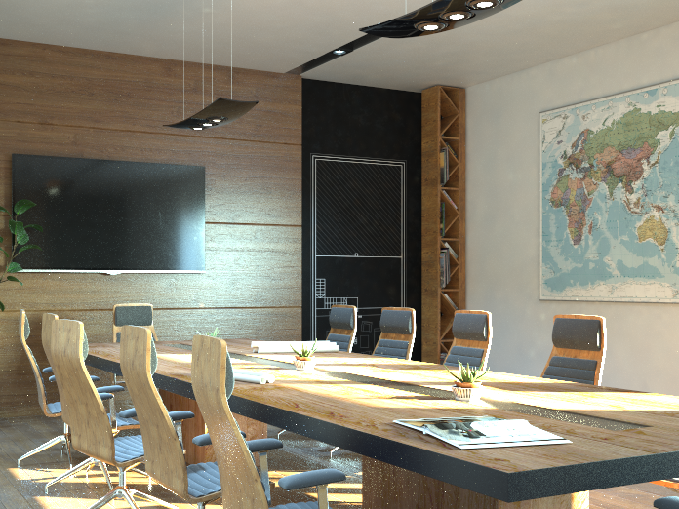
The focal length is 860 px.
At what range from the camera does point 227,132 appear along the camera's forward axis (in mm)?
9544

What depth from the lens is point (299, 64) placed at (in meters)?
9.56

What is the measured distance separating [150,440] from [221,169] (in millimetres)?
5890

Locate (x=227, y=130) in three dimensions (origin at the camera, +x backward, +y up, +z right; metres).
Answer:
(-9.54, 1.37, -1.24)

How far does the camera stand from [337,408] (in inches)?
140

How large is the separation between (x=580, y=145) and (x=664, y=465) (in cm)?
690

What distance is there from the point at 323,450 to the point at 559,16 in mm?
4414

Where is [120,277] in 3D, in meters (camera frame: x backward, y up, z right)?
(-8.86, -0.24, -2.28)

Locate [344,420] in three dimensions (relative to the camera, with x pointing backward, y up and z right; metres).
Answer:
(-3.22, -0.62, 0.02)

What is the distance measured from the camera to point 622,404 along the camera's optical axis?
3.75 meters

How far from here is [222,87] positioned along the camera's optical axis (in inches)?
375

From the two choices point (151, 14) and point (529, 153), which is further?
point (529, 153)

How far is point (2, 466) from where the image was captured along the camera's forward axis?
599 cm

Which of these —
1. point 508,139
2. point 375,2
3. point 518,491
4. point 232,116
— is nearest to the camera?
point 518,491

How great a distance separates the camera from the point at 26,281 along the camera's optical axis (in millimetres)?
8372

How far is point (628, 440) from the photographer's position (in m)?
2.88

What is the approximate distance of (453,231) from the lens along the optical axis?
10.8m

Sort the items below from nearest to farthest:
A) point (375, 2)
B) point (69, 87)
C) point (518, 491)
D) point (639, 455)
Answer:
1. point (518, 491)
2. point (639, 455)
3. point (375, 2)
4. point (69, 87)

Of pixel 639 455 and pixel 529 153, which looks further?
pixel 529 153

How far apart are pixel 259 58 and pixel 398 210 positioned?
8.88ft

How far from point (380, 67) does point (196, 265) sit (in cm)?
301

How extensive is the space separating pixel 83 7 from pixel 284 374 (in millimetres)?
4309
